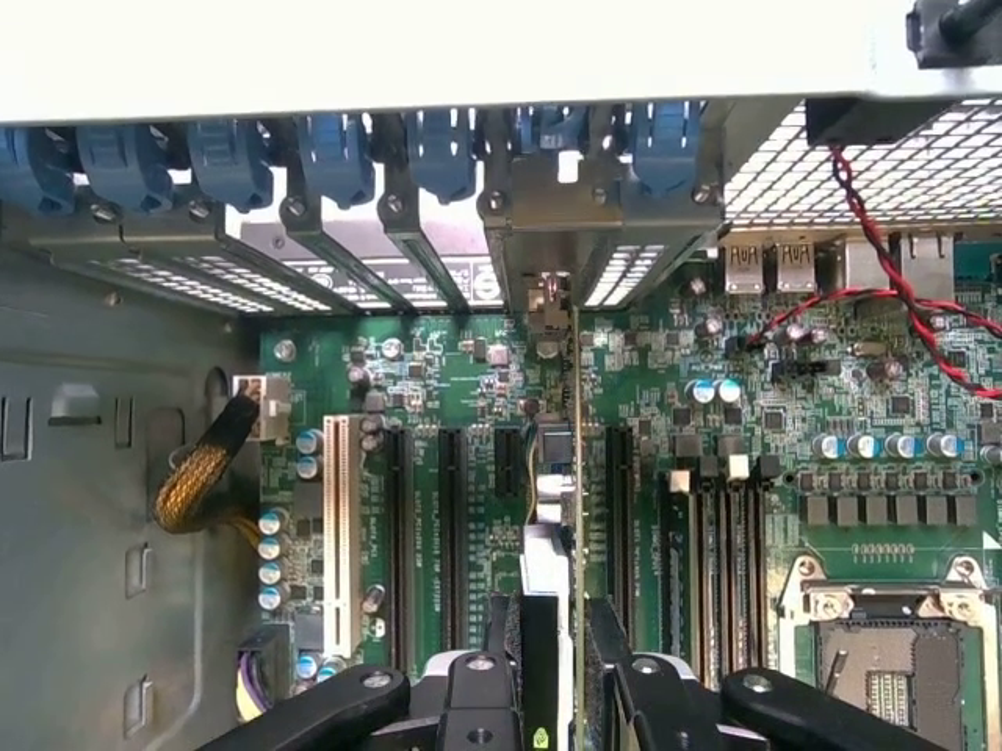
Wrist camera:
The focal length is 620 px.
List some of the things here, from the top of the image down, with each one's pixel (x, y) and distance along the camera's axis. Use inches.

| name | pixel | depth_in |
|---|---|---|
| blue plastic clip | [550, 127] | 4.6 |
| blue plastic clip | [664, 136] | 4.2 |
| blue plastic clip | [439, 141] | 4.4 |
| blue plastic clip | [230, 165] | 4.5 |
| blue plastic clip | [337, 165] | 4.5 |
| blue plastic clip | [126, 166] | 4.4 |
| blue plastic clip | [36, 177] | 4.5 |
| blue silver capacitor | [702, 391] | 8.7 |
| blue silver capacitor | [307, 441] | 9.0 |
| black memory slot | [508, 446] | 8.9 |
| blue silver capacitor | [309, 468] | 9.0 |
| black memory slot | [453, 485] | 9.0 |
| black memory slot | [619, 496] | 8.8 |
| black memory slot | [400, 499] | 9.0 |
| green motherboard | [824, 507] | 8.6 |
| black memory slot | [755, 521] | 8.7 |
| black memory slot | [672, 574] | 8.8 |
| black memory slot | [702, 578] | 8.8 |
| white PCI slot | [342, 615] | 8.6 |
| blue silver capacitor | [307, 667] | 8.8 |

